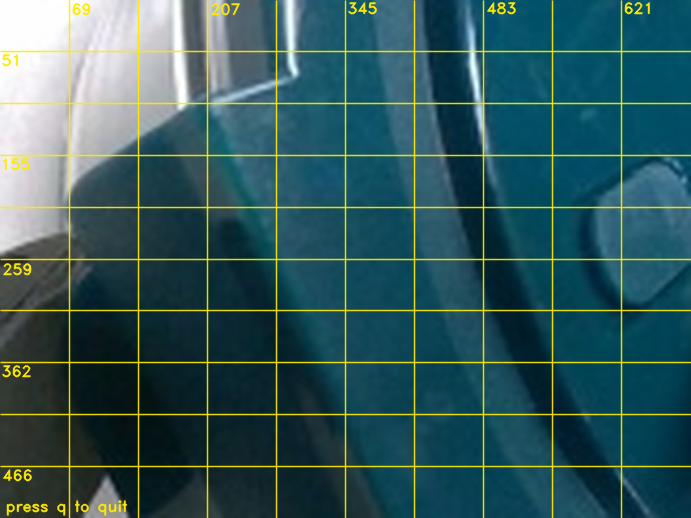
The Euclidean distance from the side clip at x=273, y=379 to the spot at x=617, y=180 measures 4.1 centimetres.
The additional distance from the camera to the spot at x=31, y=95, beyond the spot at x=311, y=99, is 7.0 centimetres.
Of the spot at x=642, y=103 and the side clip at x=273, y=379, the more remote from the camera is the spot at x=642, y=103.
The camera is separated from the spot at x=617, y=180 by 8.4 centimetres.
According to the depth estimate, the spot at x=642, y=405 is 7.9 centimetres from the camera.
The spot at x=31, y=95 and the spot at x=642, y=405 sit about 9.4 centimetres from each other.
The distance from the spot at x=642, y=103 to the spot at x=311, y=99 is 4.4 centimetres.
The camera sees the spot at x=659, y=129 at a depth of 9.3 centimetres.
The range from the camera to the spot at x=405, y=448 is 6.0 centimetres.
